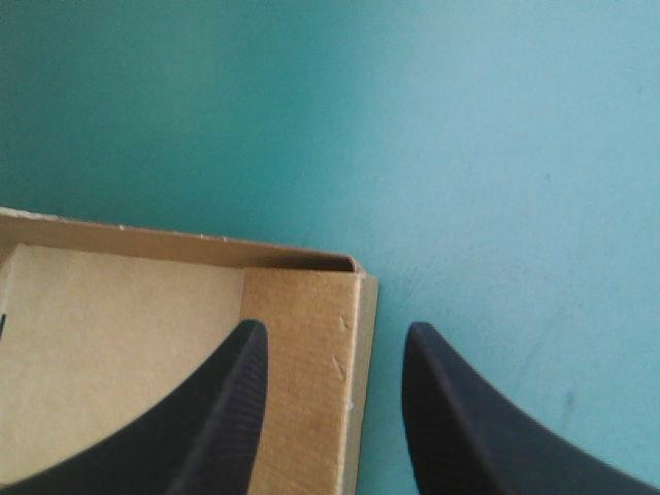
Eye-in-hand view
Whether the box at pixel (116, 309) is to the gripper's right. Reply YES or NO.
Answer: NO
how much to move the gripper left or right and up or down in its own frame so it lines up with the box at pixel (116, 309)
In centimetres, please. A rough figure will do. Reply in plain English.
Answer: In the tool frame, pointing the fingers straight at the box at pixel (116, 309) calls for a shift of 16 centimetres left and 12 centimetres down.
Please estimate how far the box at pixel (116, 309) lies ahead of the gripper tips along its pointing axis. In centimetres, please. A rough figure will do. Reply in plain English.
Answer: Along where the gripper points, the separation between its tips and the box at pixel (116, 309) is 22 centimetres.
